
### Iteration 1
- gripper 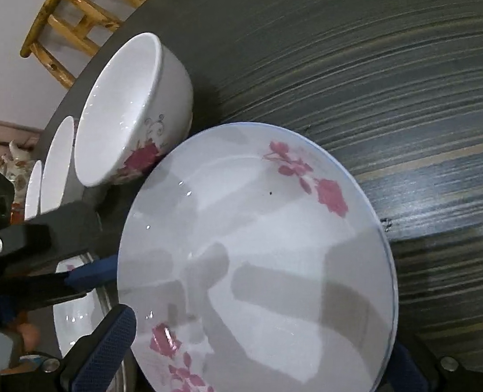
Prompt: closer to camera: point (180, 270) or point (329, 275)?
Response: point (329, 275)

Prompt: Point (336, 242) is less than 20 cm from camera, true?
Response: yep

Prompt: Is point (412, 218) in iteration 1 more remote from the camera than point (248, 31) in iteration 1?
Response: nope

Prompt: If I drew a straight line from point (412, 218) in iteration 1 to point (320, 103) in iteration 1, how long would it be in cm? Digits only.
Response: 7.9


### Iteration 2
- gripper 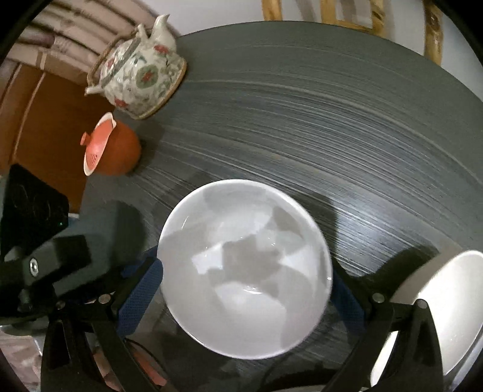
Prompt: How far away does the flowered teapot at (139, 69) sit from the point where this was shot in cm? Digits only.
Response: 17.1

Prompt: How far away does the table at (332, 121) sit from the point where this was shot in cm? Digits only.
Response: 14.0

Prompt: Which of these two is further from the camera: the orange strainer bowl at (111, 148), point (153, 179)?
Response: point (153, 179)

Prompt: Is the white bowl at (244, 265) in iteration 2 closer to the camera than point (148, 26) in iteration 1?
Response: yep

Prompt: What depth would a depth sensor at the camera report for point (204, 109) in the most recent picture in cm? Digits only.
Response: 20.1

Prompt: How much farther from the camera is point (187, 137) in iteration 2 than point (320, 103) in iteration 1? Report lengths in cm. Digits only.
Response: 6.3

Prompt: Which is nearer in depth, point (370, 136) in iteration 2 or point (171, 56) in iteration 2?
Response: point (370, 136) in iteration 2

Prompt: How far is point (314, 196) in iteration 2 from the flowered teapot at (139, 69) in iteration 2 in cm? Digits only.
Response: 26.2

